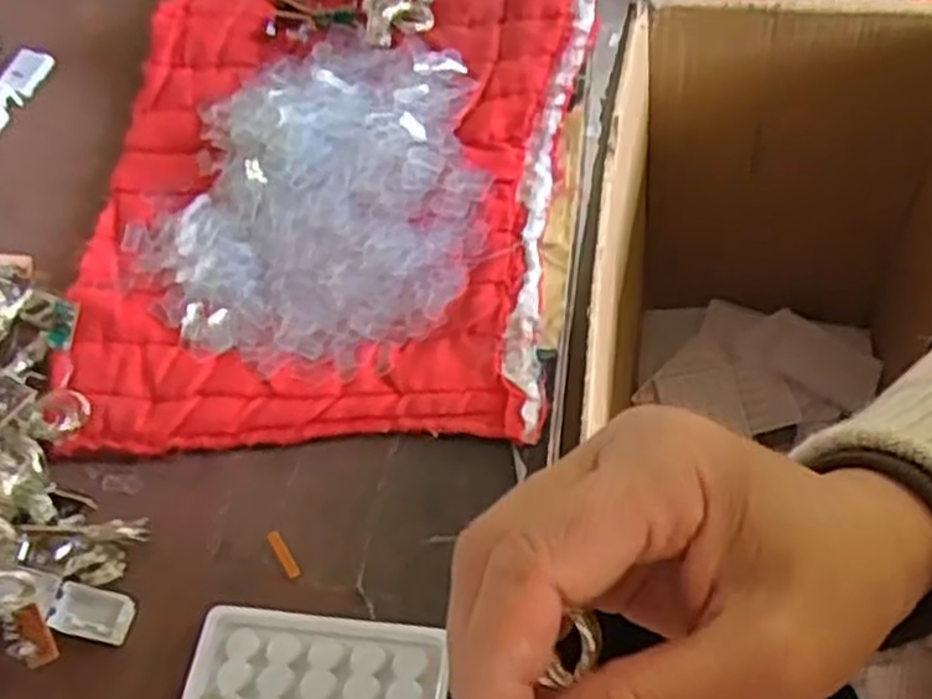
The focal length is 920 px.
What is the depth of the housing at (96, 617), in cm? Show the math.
Edge pixels: (50, 603), (132, 623)
Real span ≈ 3.2 cm
Span in pixels = √((132 - 50)² + (623 - 603)²) = 84 px
Depth = focal length × real span / span in pixels = 920 × 3.2 / 84 = 35.0 cm
